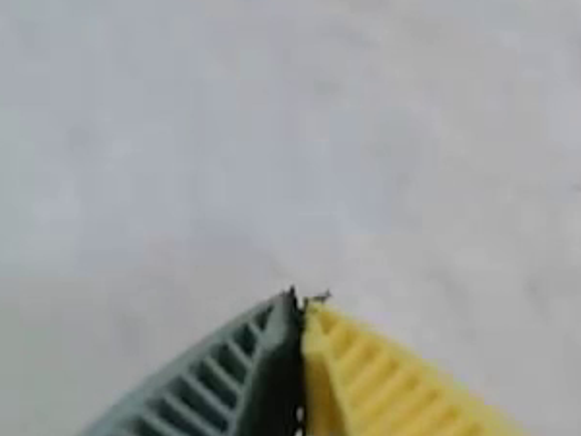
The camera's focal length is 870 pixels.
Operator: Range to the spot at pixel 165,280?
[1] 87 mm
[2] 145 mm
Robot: 2
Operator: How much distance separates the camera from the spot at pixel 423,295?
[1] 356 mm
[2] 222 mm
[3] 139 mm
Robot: 3
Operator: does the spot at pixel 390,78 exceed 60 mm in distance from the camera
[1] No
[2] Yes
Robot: 2
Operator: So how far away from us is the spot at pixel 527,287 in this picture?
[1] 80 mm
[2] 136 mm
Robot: 2
